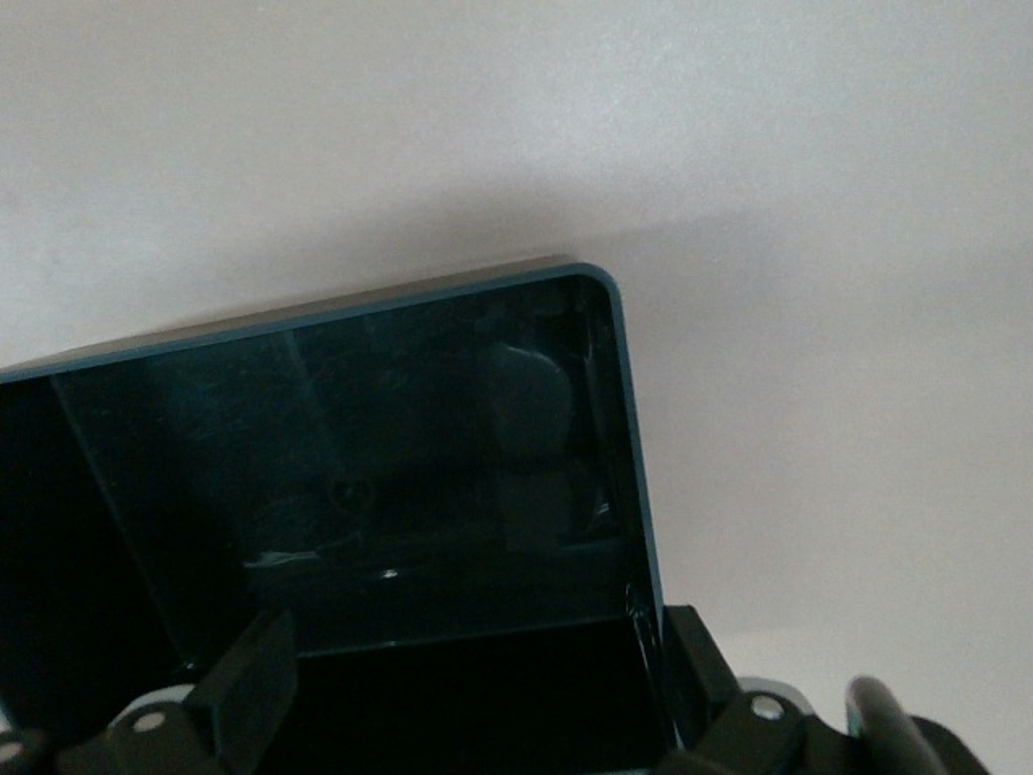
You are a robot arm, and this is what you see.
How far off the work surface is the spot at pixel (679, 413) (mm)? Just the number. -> 0
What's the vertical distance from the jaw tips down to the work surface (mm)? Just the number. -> 191
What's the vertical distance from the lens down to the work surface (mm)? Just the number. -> 325
